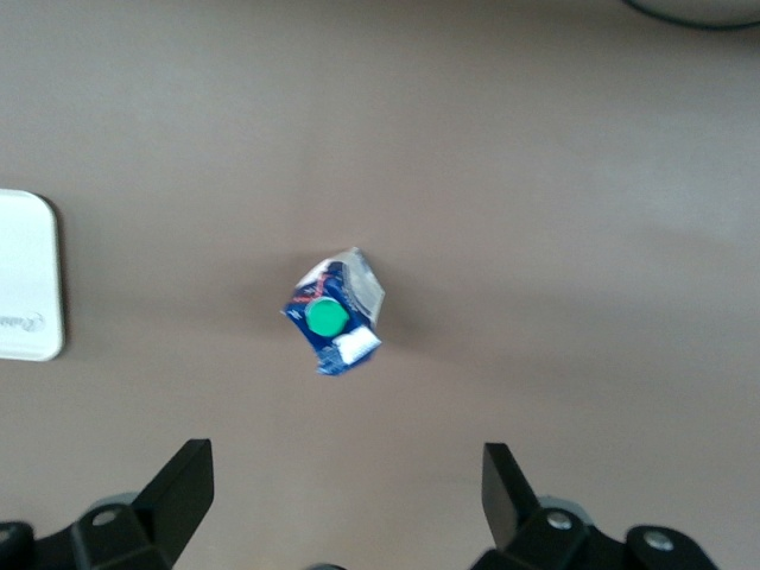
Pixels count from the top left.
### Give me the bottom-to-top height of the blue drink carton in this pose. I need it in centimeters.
18.6

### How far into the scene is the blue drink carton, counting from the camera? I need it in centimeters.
40.7

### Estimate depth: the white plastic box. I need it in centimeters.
59.3

